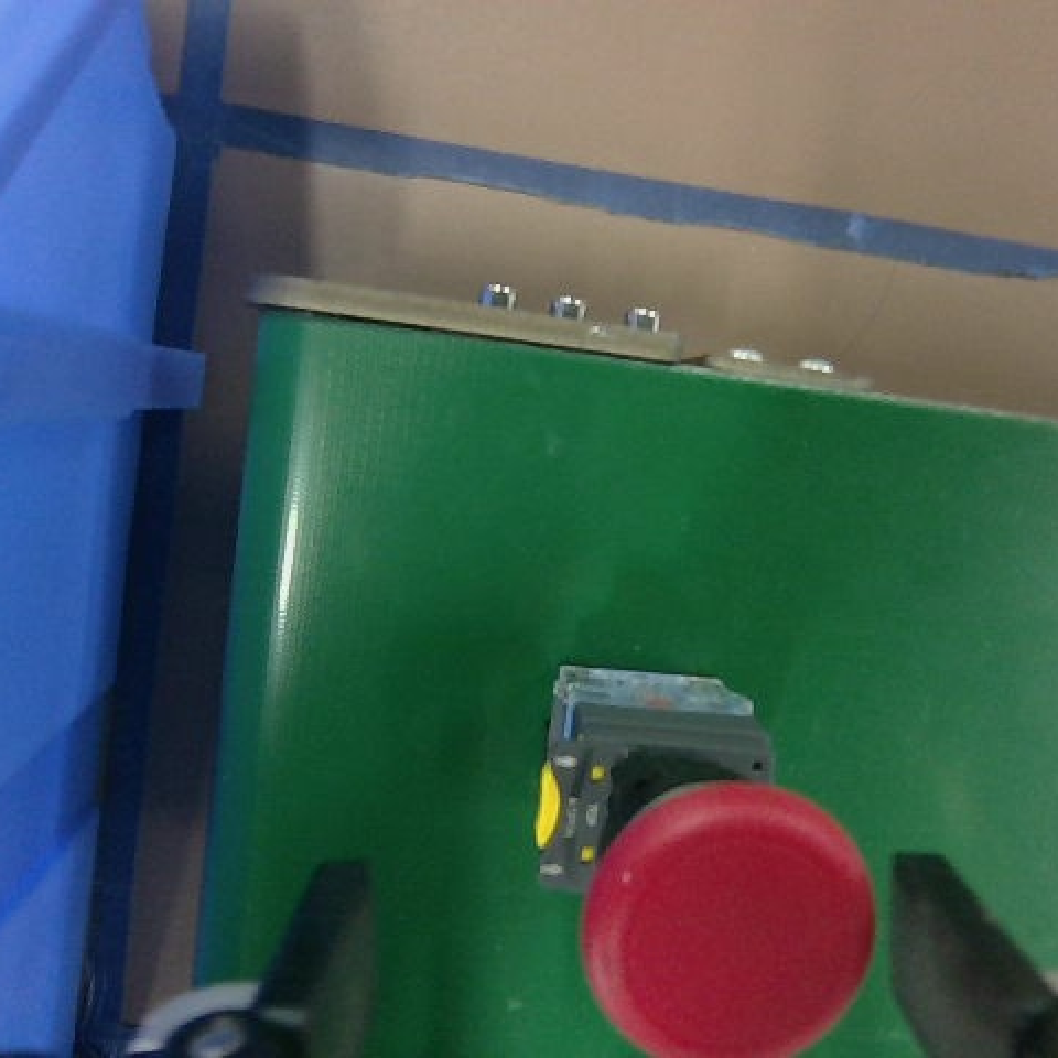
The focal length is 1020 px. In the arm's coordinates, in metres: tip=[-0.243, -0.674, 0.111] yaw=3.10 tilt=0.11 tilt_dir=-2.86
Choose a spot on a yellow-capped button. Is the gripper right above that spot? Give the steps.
Yellow-capped button: pixel (547, 816)
Going straight down, the gripper lands at: (625, 899)
Offset right in the image ~ -0.009 m
Offset up in the image ~ 0.006 m
Image right, in the arm's axes = (cos(yaw), sin(yaw)) = (cos(3.10), sin(3.10)) = (-0.999, 0.042)
Image up, in the arm's axes = (-sin(yaw), cos(yaw)) = (-0.042, -0.999)
Move = offset right * image right + offset up * image up = -0.009 * (-0.999, 0.042) + 0.006 * (-0.042, -0.999) = (0.009, -0.006) m
New position = tip + move = (-0.243, -0.674) + (0.009, -0.006) = (-0.234, -0.680) m
Distance to move = sqrt(0.009**2 + (-0.006)**2) = 0.011 m
Lined up (within 0.02 m)? 0.011 < 0.02, so yes
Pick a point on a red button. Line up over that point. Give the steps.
Red button: pixel (728, 909)
Going straight down, the gripper lands at: (625, 899)
Offset right in the image ~ 0.011 m
Offset up in the image ~ 0.007 m
Image right, in the arm's axes = (cos(yaw), sin(yaw)) = (cos(3.10), sin(3.10)) = (-0.999, 0.042)
Image up, in the arm's axes = (-sin(yaw), cos(yaw)) = (-0.042, -0.999)
Move = offset right * image right + offset up * image up = 0.011 * (-0.999, 0.042) + 0.007 * (-0.042, -0.999) = (-0.011, -0.007) m
New position = tip + move = (-0.243, -0.674) + (-0.011, -0.007) = (-0.254, -0.681) m
Distance to move = sqrt((-0.011)**2 + (-0.007)**2) = 0.013 m
Lined up before moving (within 0.02 m)? 0.013 < 0.02, so yes
